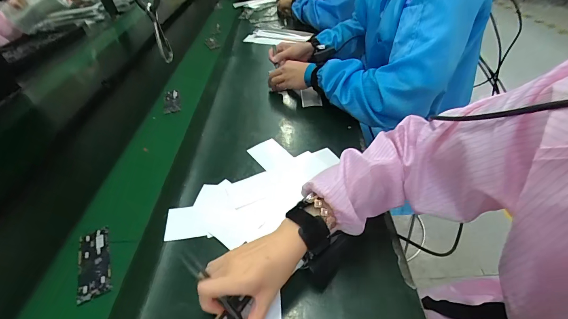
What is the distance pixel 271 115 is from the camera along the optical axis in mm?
700

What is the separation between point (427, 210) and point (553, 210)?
15.7 cm

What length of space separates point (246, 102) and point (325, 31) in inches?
11.23

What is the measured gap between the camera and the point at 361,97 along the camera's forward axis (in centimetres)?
58.0

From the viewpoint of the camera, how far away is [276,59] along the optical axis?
81.2cm

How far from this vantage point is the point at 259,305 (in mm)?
337

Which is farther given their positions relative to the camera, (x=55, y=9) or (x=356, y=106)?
(x=55, y=9)

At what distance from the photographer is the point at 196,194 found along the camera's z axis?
1.734ft

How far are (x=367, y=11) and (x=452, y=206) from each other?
2.011ft

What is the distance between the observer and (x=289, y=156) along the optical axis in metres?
0.59

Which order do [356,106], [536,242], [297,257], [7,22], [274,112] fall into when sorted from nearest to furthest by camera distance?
[536,242]
[297,257]
[356,106]
[274,112]
[7,22]

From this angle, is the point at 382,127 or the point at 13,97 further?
the point at 13,97

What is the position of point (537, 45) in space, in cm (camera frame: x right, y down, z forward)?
(62.5, -28.1, 73.1)

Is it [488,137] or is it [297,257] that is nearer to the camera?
[488,137]

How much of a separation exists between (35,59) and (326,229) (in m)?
1.45

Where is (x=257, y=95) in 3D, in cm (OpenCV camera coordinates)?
(-6.8, -16.5, 76.8)

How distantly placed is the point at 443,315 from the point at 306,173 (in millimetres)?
330

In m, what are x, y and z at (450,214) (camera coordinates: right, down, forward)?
(0.184, 0.061, 0.330)

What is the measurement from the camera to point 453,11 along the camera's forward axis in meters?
0.46

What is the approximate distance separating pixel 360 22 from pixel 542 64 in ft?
1.55

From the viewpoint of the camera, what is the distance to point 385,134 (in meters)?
0.41

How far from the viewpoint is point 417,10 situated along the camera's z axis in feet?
1.62

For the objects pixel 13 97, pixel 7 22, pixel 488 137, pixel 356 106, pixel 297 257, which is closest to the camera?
pixel 488 137
